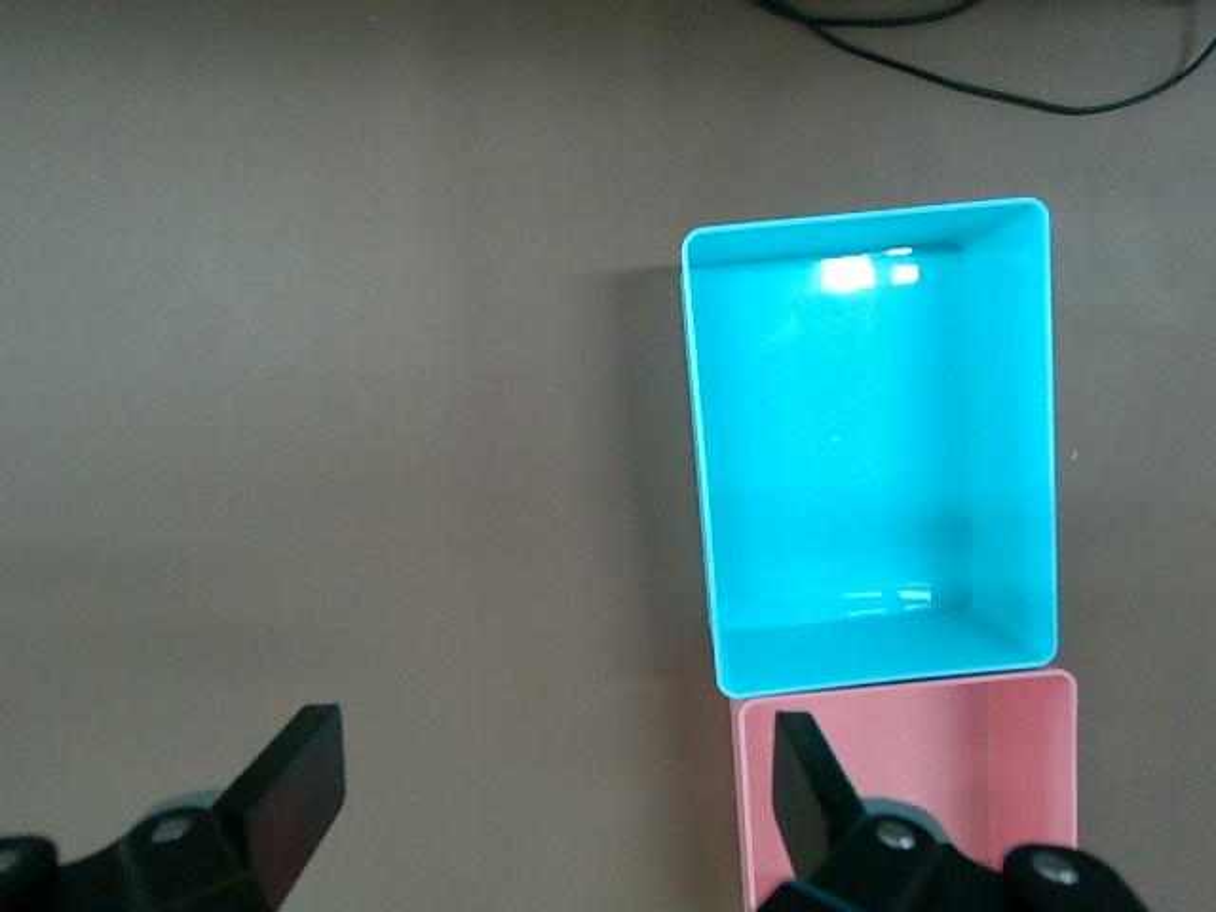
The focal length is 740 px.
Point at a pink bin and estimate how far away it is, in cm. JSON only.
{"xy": [977, 751], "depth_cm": 61.9}
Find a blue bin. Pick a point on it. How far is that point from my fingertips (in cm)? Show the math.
Where the fingertips would meet: pixel (564, 726), depth: about 16.4 cm
Blue bin: pixel (871, 346), depth: about 58.9 cm
Forward = object depth - fingertip depth = 58.9 - 16.4 = 42.5 cm
Right of the fingertips: about 21.8 cm
Down from the fingertips: about -15.0 cm
Distance = sqrt(forward^2 + right^2 + down^2) = sqrt(42.5^2 + 21.8^2 + (-15.0)^2) = 50.1 cm
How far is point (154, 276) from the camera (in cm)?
57.6
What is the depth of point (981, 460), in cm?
57.9
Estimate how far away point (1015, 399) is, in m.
0.528
